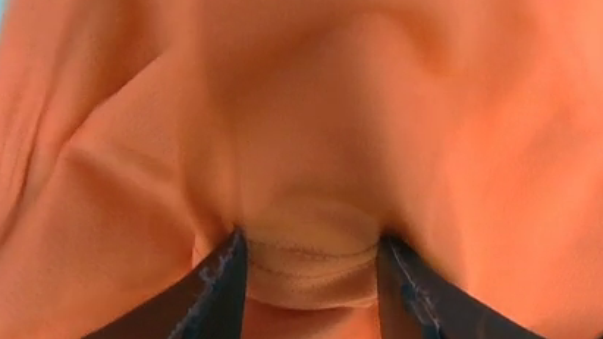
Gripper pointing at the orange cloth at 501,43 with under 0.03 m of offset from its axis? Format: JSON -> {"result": false}
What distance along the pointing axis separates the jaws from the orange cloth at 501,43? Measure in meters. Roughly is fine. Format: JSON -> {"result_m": 0.03}
